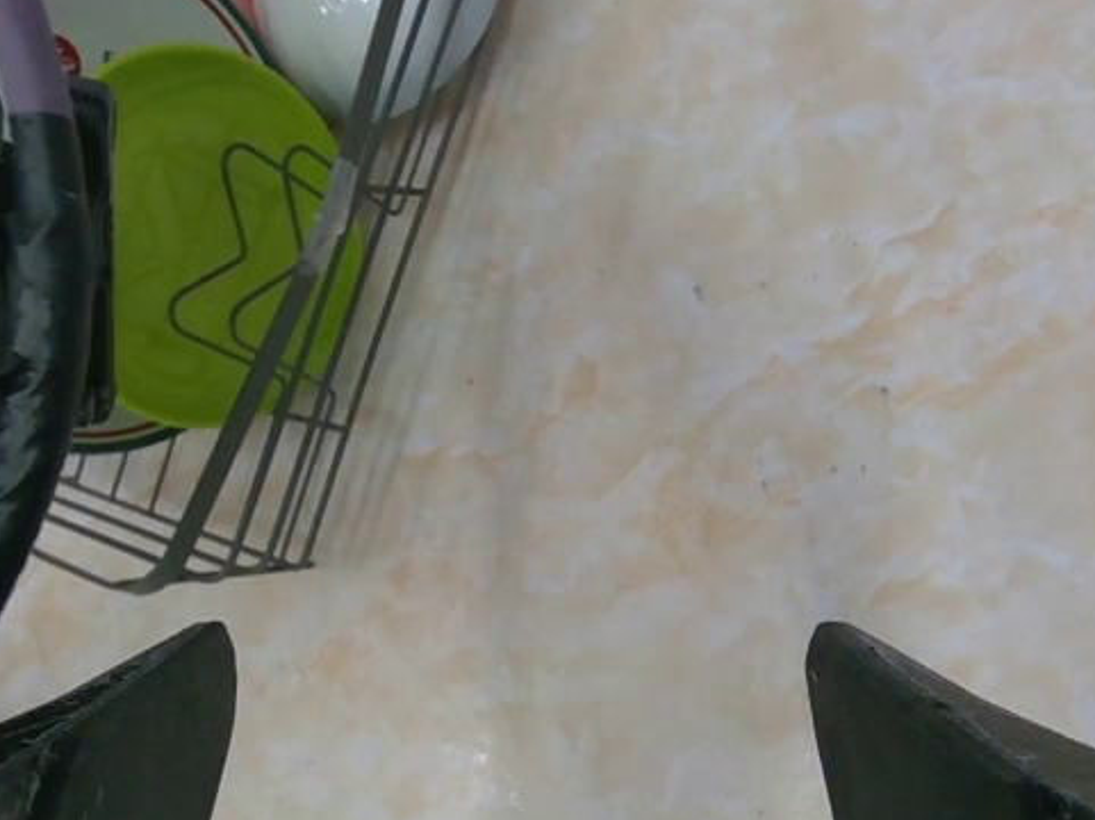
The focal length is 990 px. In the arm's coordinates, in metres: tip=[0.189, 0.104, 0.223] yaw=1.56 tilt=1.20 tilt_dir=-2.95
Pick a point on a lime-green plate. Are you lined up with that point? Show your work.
Lime-green plate: at (208, 103)
Spot straight below the gripper: (817, 724)
Offset right in the picture ≈ -0.195 m
Offset up in the picture ≈ 0.237 m
Picture right, in the arm's axes = (cos(yaw), sin(yaw)) = (cos(1.56), sin(1.56)) = (0.011, 1.000)
Picture up, in the arm's axes = (-sin(yaw), cos(yaw)) = (-1.000, 0.011)
Move = offset right * picture right + offset up * picture up = -0.195 * (0.011, 1.000) + 0.237 * (-1.000, 0.011) = (-0.239, -0.192) m
Target = tip + move = (0.189, 0.104) + (-0.239, -0.192) = (-0.050, -0.088) m
Distance to move = sqrt((-0.239)^2 + (-0.192)^2) = 0.307 m
Lined up (within 0.02 m)? 0.307 >= 0.02, so no
